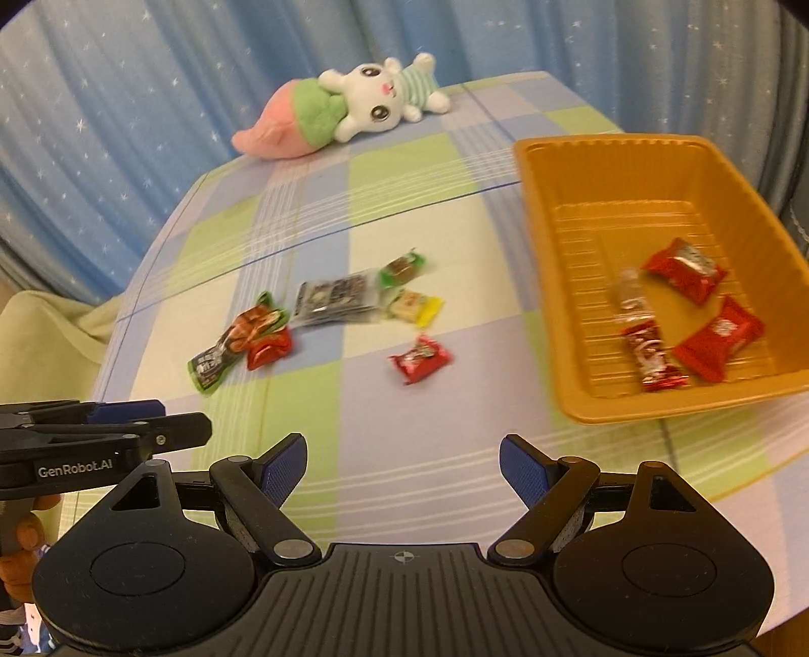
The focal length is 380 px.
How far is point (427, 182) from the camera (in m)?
0.409
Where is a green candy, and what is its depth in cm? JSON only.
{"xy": [402, 267], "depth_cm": 32.5}
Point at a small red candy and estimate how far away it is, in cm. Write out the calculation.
Location: (420, 359)
Opposite edges: (399, 371), (441, 344)
Size in the image = sqrt((441 - 399)**2 + (371 - 344)**2) = 50 px
Actual size ~ 3.7 cm
Depth = focal length * actual size / size in the image = 380 * 3.7 / 50 = 28.1 cm
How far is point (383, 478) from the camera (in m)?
0.239
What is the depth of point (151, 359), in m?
0.396
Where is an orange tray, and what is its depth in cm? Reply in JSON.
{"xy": [551, 283], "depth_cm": 20.5}
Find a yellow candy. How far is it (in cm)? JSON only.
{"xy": [417, 306], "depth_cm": 29.8}
